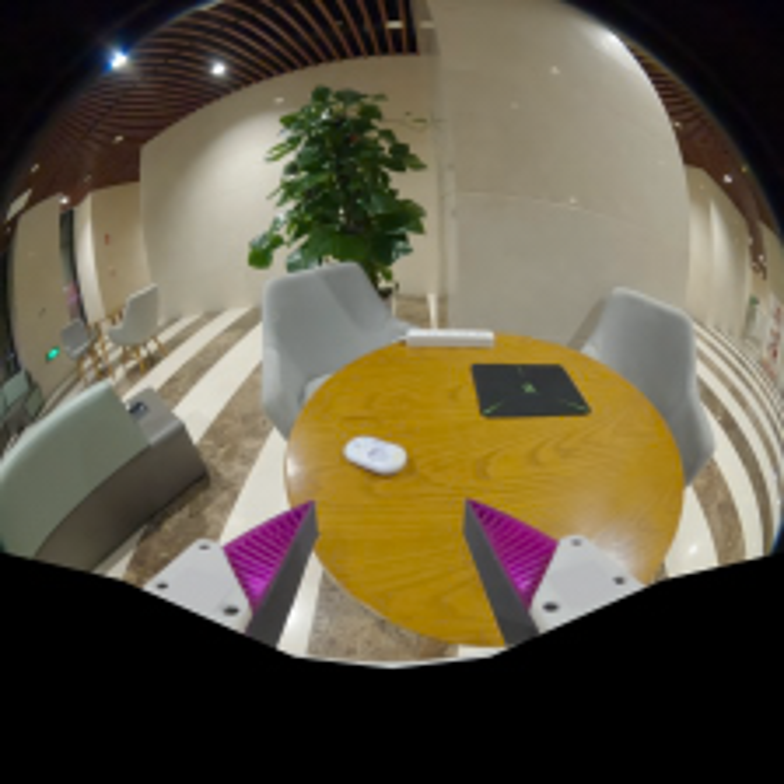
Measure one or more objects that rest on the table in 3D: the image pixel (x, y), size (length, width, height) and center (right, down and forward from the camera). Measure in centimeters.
white computer mouse: [379, 456]; [10.2, 5.4, 2.4]; [-2.5, 10.4, 48.4] cm

